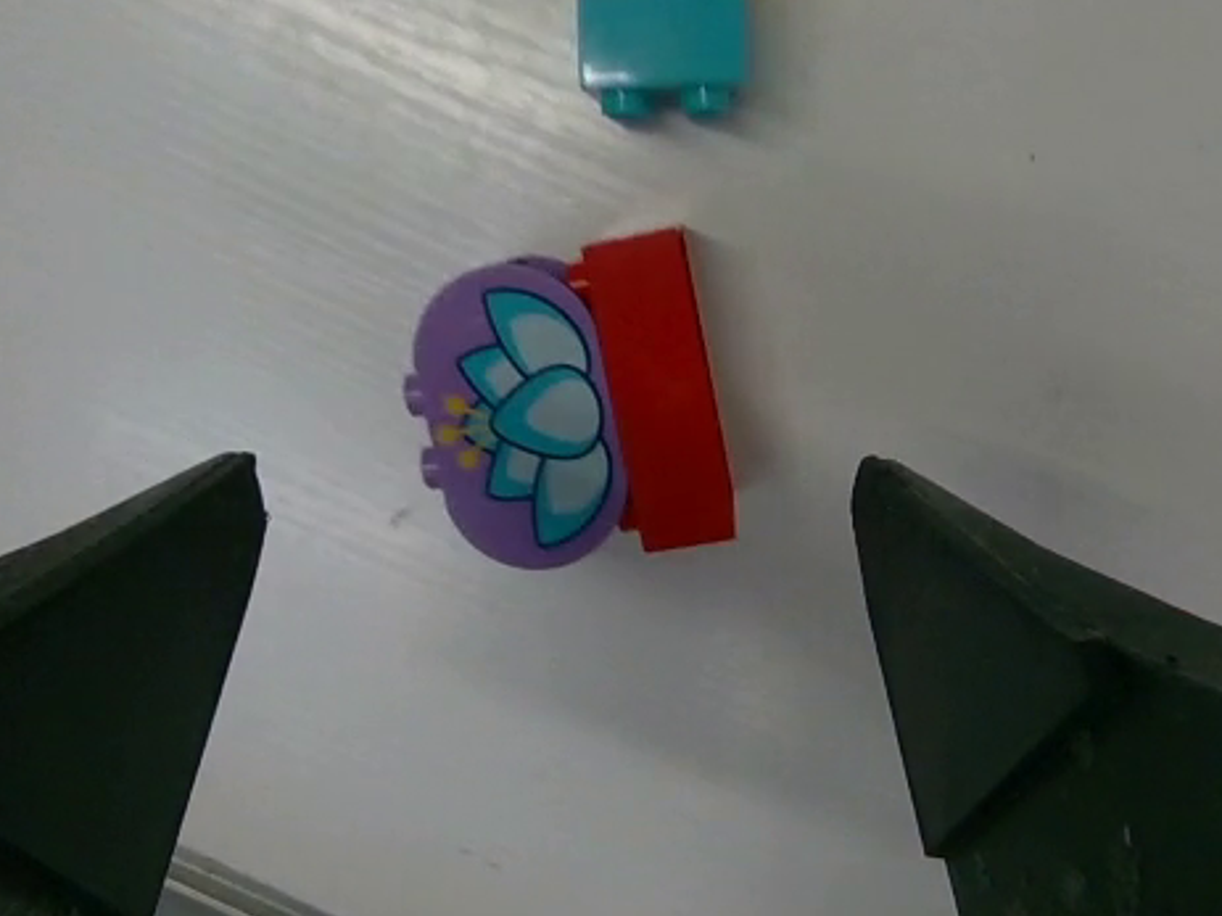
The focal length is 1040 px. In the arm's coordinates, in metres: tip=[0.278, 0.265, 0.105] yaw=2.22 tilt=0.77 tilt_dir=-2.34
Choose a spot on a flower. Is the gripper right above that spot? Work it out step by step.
Flower: at (537, 415)
Going straight down, the gripper lands at: (606, 413)
Gap right in the picture: about -0.013 m
Gap up in the picture: about -0.001 m
Picture right, in the arm's axes = (cos(yaw), sin(yaw)) = (cos(2.22), sin(2.22)) = (-0.605, 0.797)
Picture up, in the arm's axes = (-sin(yaw), cos(yaw)) = (-0.797, -0.605)
Move = gap right * picture right + gap up * picture up = -0.013 * (-0.605, 0.797) + (-0.001) * (-0.797, -0.605) = (0.009, -0.010) m
Target = tip + move = (0.278, 0.265) + (0.009, -0.010) = (0.287, 0.255) m
Distance to move = sqrt(0.009^2 + (-0.010)^2) = 0.013 m
Lined up (within 0.02 m)? 0.013 < 0.02, so yes
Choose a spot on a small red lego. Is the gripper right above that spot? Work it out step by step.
Small red lego: at (632, 283)
Going straight down, the gripper lands at: (606, 413)
Gap right in the picture: about 0.005 m
Gap up in the picture: about 0.025 m
Picture right, in the arm's axes = (cos(yaw), sin(yaw)) = (cos(2.22), sin(2.22)) = (-0.605, 0.797)
Picture up, in the arm's axes = (-sin(yaw), cos(yaw)) = (-0.797, -0.605)
Move = gap right * picture right + gap up * picture up = 0.005 * (-0.605, 0.797) + 0.025 * (-0.797, -0.605) = (-0.023, -0.011) m
Target = tip + move = (0.278, 0.265) + (-0.023, -0.011) = (0.255, 0.254) m
Distance to move = sqrt((-0.023)^2 + (-0.011)^2) = 0.025 m
Lined up (within 0.02 m)? 0.025 >= 0.02, so no
